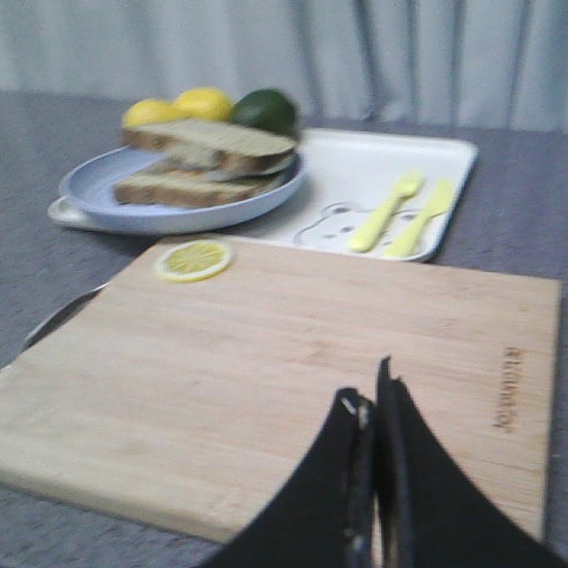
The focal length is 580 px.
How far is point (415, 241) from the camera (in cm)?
49.9
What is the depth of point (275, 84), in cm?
81.4
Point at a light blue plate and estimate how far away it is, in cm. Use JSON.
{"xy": [88, 184], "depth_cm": 57.1}
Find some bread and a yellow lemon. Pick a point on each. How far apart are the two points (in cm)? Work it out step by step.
Bread: at (230, 148), depth ≈ 53.2 cm
Yellow lemon: at (206, 103), depth ≈ 68.1 cm
Offset in the image plane ≈ 10.3 cm
Depth offset = 68.1 - 53.2 = 14.9 cm
Distance = sqrt(offset in the image plane^2 + depth offset^2) = sqrt(10.3^2 + 14.9^2) = 18.1 cm
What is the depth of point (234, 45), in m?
0.796
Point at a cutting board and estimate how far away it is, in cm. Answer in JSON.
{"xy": [167, 411], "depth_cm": 33.2}
